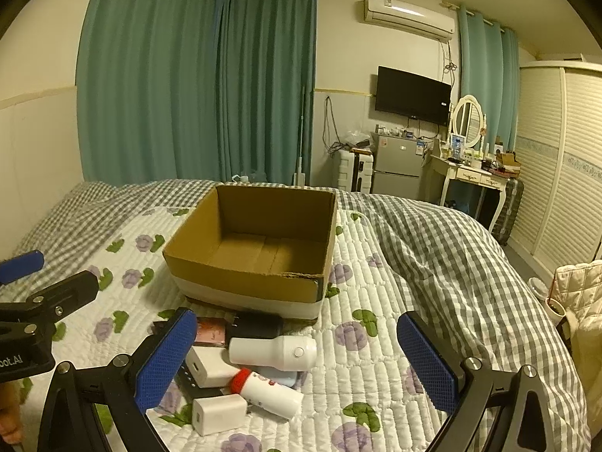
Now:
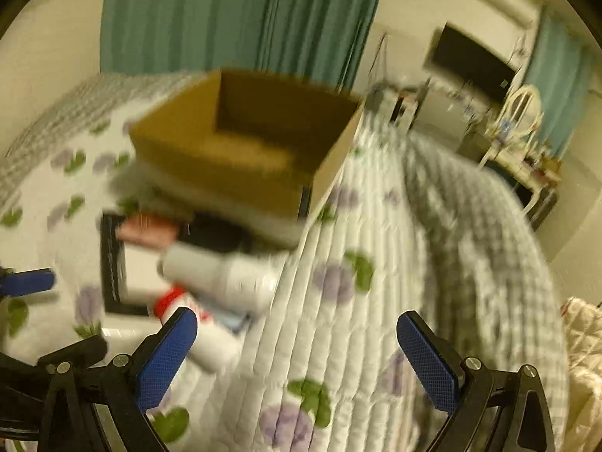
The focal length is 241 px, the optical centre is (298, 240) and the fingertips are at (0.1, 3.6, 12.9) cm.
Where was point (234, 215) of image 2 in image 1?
[265, 308]
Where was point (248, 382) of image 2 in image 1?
[314, 418]
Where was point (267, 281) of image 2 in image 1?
[311, 348]
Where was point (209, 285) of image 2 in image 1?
[269, 362]
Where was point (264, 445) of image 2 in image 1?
out of view
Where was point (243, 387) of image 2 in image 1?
[311, 422]
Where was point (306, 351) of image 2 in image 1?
[347, 386]
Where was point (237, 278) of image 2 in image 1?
[290, 351]
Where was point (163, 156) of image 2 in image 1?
[196, 273]
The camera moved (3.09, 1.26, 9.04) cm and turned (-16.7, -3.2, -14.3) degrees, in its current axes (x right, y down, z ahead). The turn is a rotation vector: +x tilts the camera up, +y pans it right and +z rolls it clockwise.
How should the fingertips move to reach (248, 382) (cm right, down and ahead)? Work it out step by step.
Match in image 1: (314, 418)
Lens distortion: too large to triangulate
Estimated depth ≈ 16.7 cm
Right of the camera ≈ -4.0 cm
Down from the camera ≈ 11.5 cm
Offset = (right, down, depth) − fingertips = (-4.0, 11.5, 16.7) − (0.1, 3.6, 12.9) = (-4.1, 7.9, 3.8) cm
Between the fingers? no
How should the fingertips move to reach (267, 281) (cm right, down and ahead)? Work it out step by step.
Match in image 1: (311, 348)
Lens distortion: small
Corrected for the turn = (311, 348) rotated by (16.7, 3.2, 14.3) degrees = (306, 274)
Shift in x = 306 − 267 = 39 px
Pixels from centre = 306 − 298 = 8 px
Depth = (focal length × move right − pixels from centre × move ahead) / shift = (241 × 3.09 − 8 × 9.04) / 39 = (744.69 − 72.32) / 39 = 672.37 / 39 = 17.2 cm
Right of the camera = (x − centre x) × depth / focal length = (267 − 298) × 17.2 / 241 = -2.2 cm
Down from the camera = (y − centre y) × depth / focal length = (281 − 240) × 17.2 / 241 = 2.9 cm
Offset = (right, down, depth) − fingertips = (-2.2, 2.9, 17.2) − (0.1, 3.6, 12.9) = (-2.3, -0.7, 4.3) cm
Between the fingers? no
